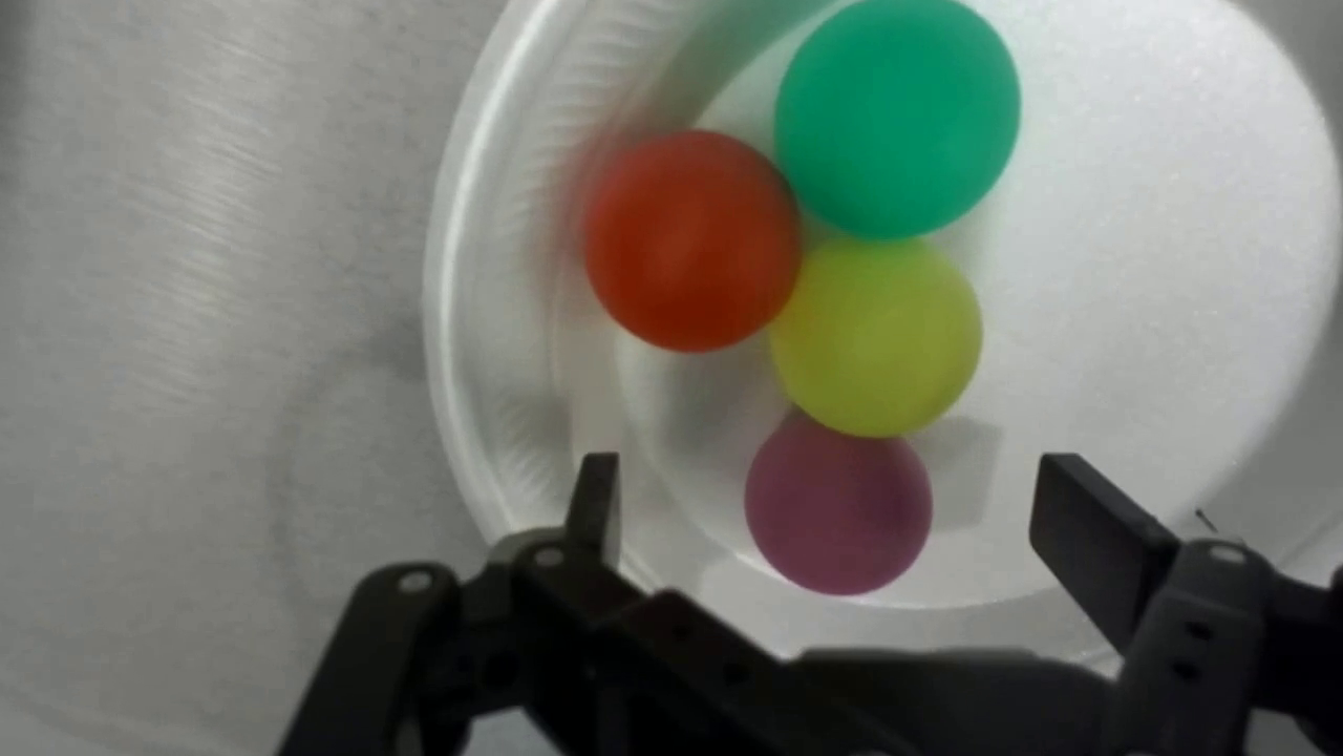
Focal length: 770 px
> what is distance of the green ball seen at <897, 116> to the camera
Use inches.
approximately 4.6 inches
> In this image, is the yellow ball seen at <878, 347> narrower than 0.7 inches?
no
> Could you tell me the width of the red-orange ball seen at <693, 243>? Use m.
approximately 0.036 meters
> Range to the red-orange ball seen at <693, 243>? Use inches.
approximately 4.8 inches
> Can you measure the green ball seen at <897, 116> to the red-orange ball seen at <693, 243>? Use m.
approximately 0.036 meters
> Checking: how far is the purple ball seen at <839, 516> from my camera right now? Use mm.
approximately 152 millimeters
